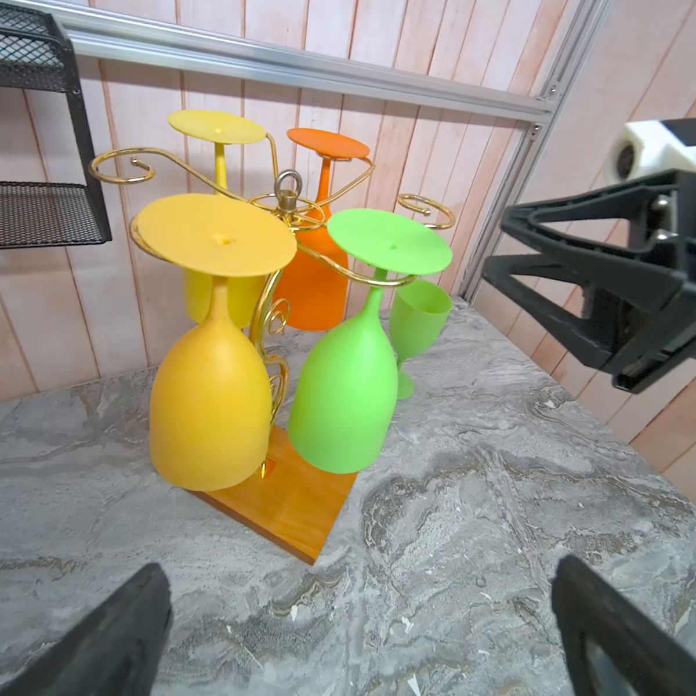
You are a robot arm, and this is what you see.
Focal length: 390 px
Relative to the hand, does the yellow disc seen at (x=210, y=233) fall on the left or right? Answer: Left.
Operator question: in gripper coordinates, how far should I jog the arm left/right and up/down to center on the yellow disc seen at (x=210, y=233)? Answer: Left by 0.074 meters / up by 0.052 meters.
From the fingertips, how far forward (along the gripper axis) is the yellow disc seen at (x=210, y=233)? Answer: 0.136 meters.
